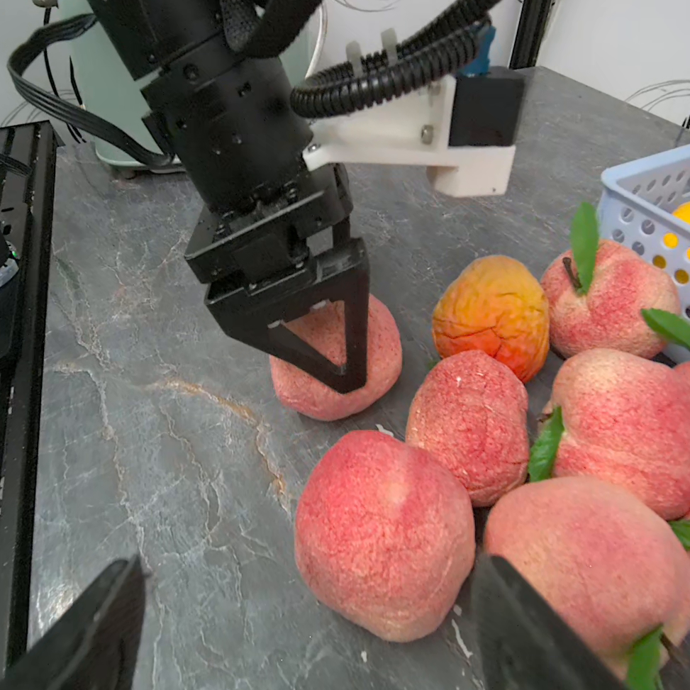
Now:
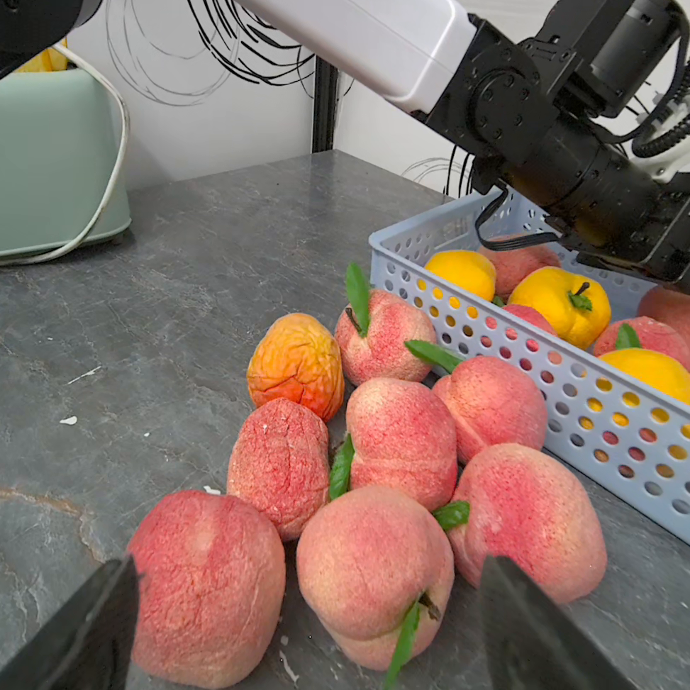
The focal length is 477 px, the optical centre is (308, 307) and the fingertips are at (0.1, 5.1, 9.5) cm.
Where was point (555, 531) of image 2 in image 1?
out of view
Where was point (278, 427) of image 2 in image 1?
[474, 383]
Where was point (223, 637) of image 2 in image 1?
[409, 598]
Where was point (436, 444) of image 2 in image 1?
[685, 447]
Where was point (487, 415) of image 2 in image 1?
out of view
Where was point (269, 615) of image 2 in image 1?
[456, 587]
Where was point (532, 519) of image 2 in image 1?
out of view
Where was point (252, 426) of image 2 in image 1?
[443, 376]
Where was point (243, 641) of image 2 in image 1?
[428, 608]
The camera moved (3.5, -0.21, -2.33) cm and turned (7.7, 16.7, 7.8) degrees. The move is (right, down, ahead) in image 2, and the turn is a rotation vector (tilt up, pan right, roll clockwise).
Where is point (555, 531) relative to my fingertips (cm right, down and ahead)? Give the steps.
Match in image 1: out of view, so can't triangulate
Depth by eye ~ 20.9 cm
Right of the camera ~ 10.9 cm
Down from the camera ~ 9.2 cm
Offset = (right, down, depth) - fingertips = (10.9, 9.2, 20.9) - (0.1, 5.1, 9.5) = (10.8, 4.1, 11.4) cm
Would the fingertips close on that exact spot? no
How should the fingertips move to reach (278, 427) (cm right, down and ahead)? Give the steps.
Match in image 1: (474, 383)
Lens distortion: small
Corrected for the turn = (474, 383) rotated by (-7.7, -16.7, -7.8) degrees = (344, 431)
Disparity in x = 344 - 278 = 66 px
Pixels from centre = 344 - 308 = 36 px
Depth = (focal length * move right - pixels from centre * move ahead) / disparity = (477 * 3.5 - 36 * (-2.33)) / 66 = (1669.5 - (-83.88)) / 66 = 1753.38 / 66 = 26.6 cm
Right of the camera ~ -1.7 cm
Down from the camera ~ 6.2 cm
Offset = (right, down, depth) - fingertips = (-1.7, 6.2, 26.6) - (0.1, 5.1, 9.5) = (-1.8, 1.1, 17.1) cm
Would the fingertips close on that exact spot? no
